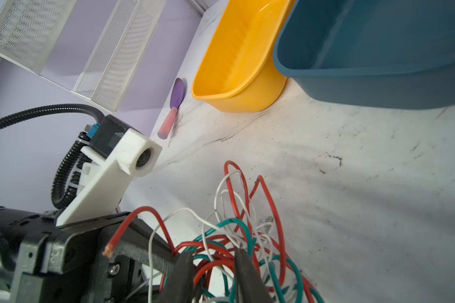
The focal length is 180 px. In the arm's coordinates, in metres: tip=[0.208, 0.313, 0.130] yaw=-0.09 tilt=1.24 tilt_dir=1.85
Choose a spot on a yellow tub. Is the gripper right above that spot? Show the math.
Yellow tub: at (251, 22)
Where the gripper would land: (304, 271)
Gap right in the picture: about 0.025 m, ignoring height (the point only appears left of the landing spot because of the viewpoint)
Gap up in the picture: about 0.401 m
Picture right, in the arm's axes = (cos(yaw), sin(yaw)) = (cos(-0.09), sin(-0.09)) = (0.996, -0.090)
Picture up, in the arm's axes = (-sin(yaw), cos(yaw)) = (0.090, 0.996)
Move = gap right * picture right + gap up * picture up = 0.025 * (0.996, -0.090) + 0.401 * (0.090, 0.996) = (0.061, 0.397) m
Goal = tip + move = (0.208, 0.313) + (0.061, 0.397) = (0.269, 0.710) m
Length of the move = sqrt(0.061^2 + 0.397^2) = 0.402 m
Lined up (within 0.02 m)? 0.402 >= 0.02, so no
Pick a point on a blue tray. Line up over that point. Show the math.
Blue tray: at (369, 53)
Where the gripper would land: (304, 271)
Gap right in the picture: about 0.122 m
Gap up in the picture: about 0.171 m
Picture right, in the arm's axes = (cos(yaw), sin(yaw)) = (cos(-0.09), sin(-0.09)) = (0.996, -0.090)
Picture up, in the arm's axes = (-sin(yaw), cos(yaw)) = (0.090, 0.996)
Move = gap right * picture right + gap up * picture up = 0.122 * (0.996, -0.090) + 0.171 * (0.090, 0.996) = (0.137, 0.159) m
Goal = tip + move = (0.208, 0.313) + (0.137, 0.159) = (0.345, 0.472) m
Length of the move = sqrt(0.137^2 + 0.159^2) = 0.210 m
Lined up before the move (within 0.02 m)? 0.210 >= 0.02, so no
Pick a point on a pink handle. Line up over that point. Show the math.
Pink handle: at (165, 128)
Where the gripper would land: (304, 271)
Gap right in the picture: about -0.239 m
Gap up in the picture: about 0.301 m
Picture right, in the arm's axes = (cos(yaw), sin(yaw)) = (cos(-0.09), sin(-0.09)) = (0.996, -0.090)
Picture up, in the arm's axes = (-sin(yaw), cos(yaw)) = (0.090, 0.996)
Move = gap right * picture right + gap up * picture up = -0.239 * (0.996, -0.090) + 0.301 * (0.090, 0.996) = (-0.211, 0.321) m
Goal = tip + move = (0.208, 0.313) + (-0.211, 0.321) = (-0.003, 0.634) m
Length of the move = sqrt((-0.211)^2 + 0.321^2) = 0.384 m
Lined up before the move (within 0.02 m)? 0.384 >= 0.02, so no
